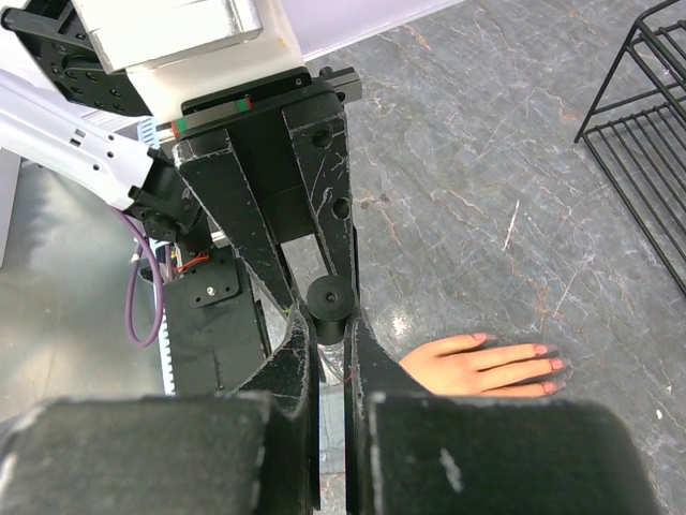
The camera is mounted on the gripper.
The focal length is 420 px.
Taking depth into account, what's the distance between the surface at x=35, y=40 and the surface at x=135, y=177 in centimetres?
20.3 cm
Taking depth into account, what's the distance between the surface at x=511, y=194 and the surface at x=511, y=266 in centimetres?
9.2 cm
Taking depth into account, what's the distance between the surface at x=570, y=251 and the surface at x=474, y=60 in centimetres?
30.8 cm
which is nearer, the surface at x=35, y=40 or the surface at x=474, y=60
the surface at x=35, y=40
